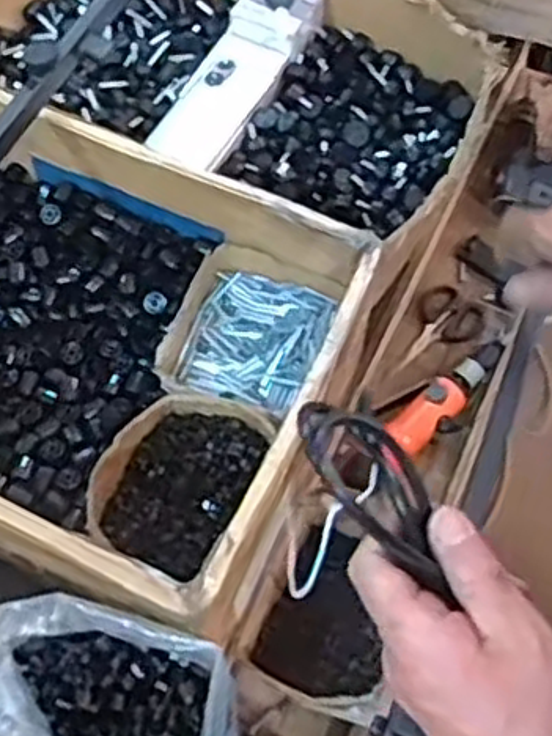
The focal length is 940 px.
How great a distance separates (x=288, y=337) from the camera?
0.900 m

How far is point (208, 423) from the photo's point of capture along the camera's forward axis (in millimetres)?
852

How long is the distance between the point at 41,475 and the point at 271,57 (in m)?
0.505

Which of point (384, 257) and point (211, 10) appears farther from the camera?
point (211, 10)

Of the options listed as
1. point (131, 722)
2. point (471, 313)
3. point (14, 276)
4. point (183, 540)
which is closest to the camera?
point (131, 722)

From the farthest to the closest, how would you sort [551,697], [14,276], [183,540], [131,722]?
[14,276] > [183,540] > [131,722] > [551,697]

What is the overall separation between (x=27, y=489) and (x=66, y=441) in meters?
0.052

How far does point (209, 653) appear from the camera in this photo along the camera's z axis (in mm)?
678

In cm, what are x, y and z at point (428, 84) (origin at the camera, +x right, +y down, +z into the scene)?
(17.6, -32.4, 104.6)

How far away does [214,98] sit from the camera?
3.258 ft

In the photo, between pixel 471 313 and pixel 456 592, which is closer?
pixel 456 592

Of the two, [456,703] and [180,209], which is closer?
[456,703]

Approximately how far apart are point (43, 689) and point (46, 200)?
0.462 metres

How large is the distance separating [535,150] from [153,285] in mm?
488

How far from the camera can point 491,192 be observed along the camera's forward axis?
1.071 meters

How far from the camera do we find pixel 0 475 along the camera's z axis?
84.8 cm

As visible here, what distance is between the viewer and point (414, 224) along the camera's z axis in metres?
0.865

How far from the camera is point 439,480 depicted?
0.932m

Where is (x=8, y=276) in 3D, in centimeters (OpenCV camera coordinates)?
(-26.2, -9.1, 92.1)

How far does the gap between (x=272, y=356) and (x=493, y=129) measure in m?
0.457

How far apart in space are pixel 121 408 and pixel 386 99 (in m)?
0.464

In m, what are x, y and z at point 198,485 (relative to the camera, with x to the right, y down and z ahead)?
(-0.067, 0.097, 0.846)

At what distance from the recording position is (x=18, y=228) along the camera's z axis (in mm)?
933
